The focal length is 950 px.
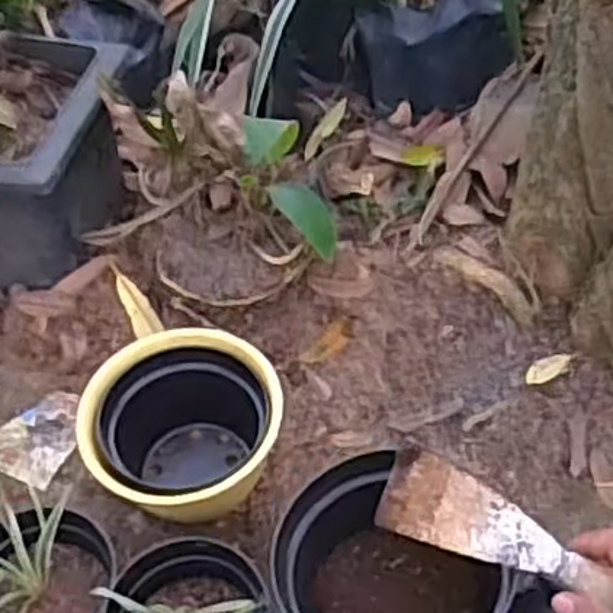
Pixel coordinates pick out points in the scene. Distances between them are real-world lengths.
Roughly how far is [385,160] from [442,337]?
26.9 cm

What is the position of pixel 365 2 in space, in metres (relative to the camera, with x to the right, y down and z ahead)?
(0.071, -0.366, 1.159)

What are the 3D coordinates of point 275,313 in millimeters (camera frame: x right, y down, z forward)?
(-35, 8, 1057)

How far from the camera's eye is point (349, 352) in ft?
3.33

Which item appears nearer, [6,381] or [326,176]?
[6,381]

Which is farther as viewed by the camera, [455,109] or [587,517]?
[455,109]

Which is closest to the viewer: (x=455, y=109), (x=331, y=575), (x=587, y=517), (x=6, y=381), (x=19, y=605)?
(x=331, y=575)

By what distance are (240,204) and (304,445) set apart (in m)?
0.26

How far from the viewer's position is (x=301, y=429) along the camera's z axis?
0.95m

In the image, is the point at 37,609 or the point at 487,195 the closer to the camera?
the point at 37,609

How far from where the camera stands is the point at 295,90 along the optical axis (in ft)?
4.14

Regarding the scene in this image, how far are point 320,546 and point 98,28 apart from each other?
0.94 meters

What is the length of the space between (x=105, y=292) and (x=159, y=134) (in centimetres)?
23.2

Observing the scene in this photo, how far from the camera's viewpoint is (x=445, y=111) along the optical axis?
1.14 metres

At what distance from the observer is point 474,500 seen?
1.792 feet

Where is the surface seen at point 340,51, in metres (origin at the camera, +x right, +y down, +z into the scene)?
(0.044, -0.325, 1.225)

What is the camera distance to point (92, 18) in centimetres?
136.3

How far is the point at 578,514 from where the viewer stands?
2.873 ft

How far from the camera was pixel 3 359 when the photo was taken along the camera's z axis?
105.3 centimetres

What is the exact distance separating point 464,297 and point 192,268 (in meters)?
0.29

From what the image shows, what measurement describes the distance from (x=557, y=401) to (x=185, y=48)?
0.54 metres

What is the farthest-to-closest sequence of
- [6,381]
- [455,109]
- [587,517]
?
[455,109]
[6,381]
[587,517]

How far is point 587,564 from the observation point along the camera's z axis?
1.702ft
